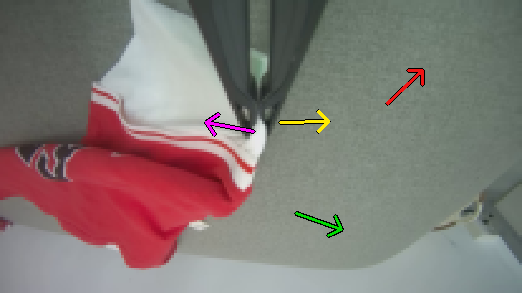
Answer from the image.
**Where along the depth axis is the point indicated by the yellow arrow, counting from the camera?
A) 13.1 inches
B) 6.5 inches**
B)

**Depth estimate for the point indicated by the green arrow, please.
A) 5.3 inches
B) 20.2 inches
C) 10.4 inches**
C)

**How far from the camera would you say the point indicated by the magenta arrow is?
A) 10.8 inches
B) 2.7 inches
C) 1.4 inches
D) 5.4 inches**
D)

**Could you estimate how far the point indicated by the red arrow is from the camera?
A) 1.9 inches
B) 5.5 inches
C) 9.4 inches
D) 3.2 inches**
B)

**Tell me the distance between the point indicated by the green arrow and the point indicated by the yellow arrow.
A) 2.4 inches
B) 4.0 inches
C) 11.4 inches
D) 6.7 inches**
D)

